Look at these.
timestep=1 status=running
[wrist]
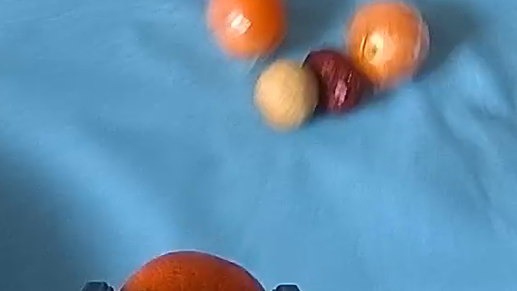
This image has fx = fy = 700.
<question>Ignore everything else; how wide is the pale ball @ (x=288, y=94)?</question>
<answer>2.7 cm or so.</answer>
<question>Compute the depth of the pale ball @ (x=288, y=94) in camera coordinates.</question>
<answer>About 28.9 cm from the camera.</answer>
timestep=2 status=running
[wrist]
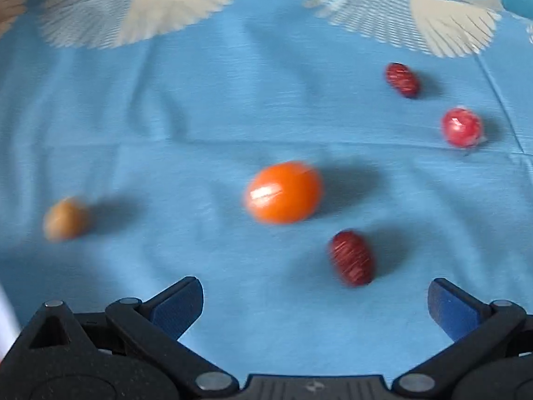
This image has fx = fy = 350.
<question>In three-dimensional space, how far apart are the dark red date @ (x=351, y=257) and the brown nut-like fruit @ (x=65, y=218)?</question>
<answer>Best guess: 17.3 cm.</answer>
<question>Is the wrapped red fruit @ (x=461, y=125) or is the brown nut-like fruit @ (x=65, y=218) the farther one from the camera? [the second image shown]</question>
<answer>The more distant is the wrapped red fruit.</answer>
